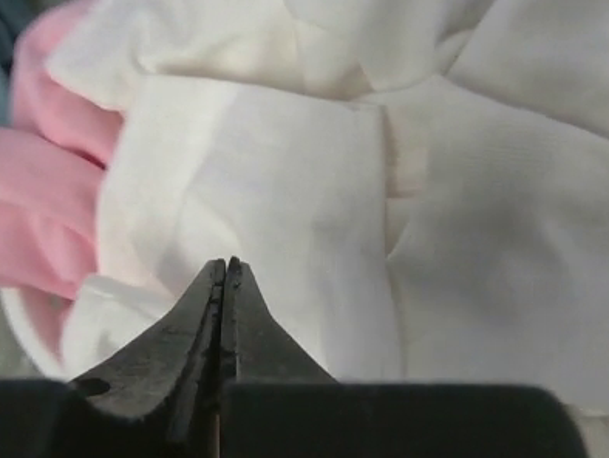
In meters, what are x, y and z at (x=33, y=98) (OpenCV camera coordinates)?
(-0.116, -0.056, 0.249)

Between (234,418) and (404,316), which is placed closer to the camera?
(234,418)

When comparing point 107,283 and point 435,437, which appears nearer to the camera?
point 435,437

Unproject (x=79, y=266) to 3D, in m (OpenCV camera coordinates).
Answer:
(-0.095, 0.016, 0.250)

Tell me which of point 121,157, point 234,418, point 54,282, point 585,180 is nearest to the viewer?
point 234,418

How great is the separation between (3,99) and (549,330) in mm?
324

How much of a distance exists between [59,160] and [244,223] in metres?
0.10

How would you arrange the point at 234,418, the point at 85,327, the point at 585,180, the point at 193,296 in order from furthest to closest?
1. the point at 85,327
2. the point at 585,180
3. the point at 193,296
4. the point at 234,418

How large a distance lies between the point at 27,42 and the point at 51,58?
0.03 m

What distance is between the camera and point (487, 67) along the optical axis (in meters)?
0.15

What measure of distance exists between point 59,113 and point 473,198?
0.579 feet

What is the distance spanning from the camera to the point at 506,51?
0.473 feet

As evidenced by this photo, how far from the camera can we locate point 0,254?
0.816 ft

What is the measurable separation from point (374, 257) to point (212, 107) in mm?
84

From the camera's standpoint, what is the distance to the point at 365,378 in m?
0.17

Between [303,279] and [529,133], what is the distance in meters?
0.07

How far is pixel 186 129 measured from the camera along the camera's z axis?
0.21 metres

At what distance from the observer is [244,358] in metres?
0.09

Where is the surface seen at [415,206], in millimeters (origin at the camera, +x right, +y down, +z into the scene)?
(28, -6, 157)

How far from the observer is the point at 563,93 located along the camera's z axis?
14.2 cm

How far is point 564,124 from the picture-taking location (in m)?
0.14

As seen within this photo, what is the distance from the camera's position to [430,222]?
153 mm

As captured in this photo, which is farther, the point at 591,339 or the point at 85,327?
the point at 85,327
